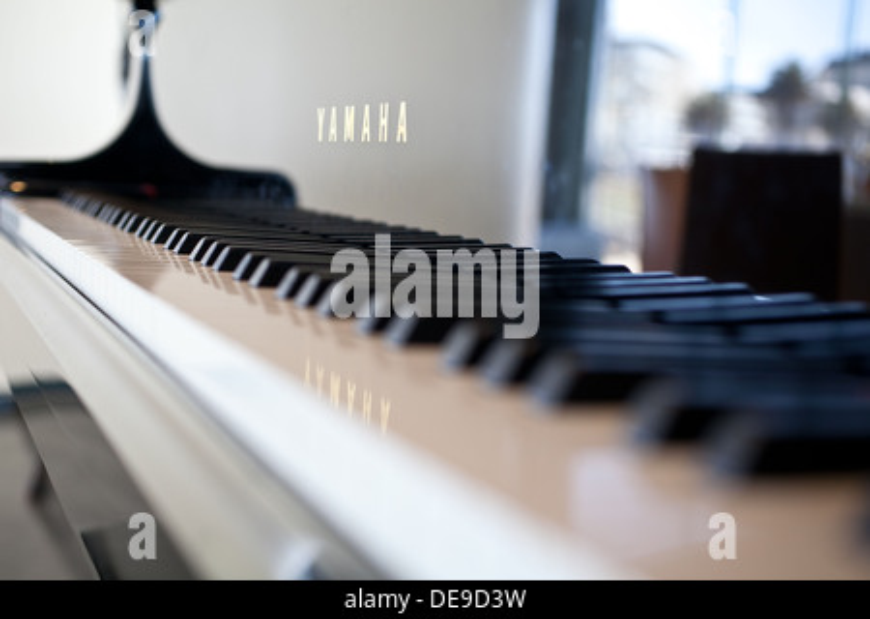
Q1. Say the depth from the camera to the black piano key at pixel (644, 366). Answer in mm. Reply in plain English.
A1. The black piano key at pixel (644, 366) sits 441 mm from the camera.

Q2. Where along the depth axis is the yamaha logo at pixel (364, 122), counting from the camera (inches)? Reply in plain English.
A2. The yamaha logo at pixel (364, 122) sits 33.9 in from the camera.

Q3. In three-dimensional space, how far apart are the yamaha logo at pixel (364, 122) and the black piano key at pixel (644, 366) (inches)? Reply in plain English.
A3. The yamaha logo at pixel (364, 122) and the black piano key at pixel (644, 366) sit about 17.7 in from each other.

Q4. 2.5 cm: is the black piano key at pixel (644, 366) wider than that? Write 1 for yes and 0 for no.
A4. 0

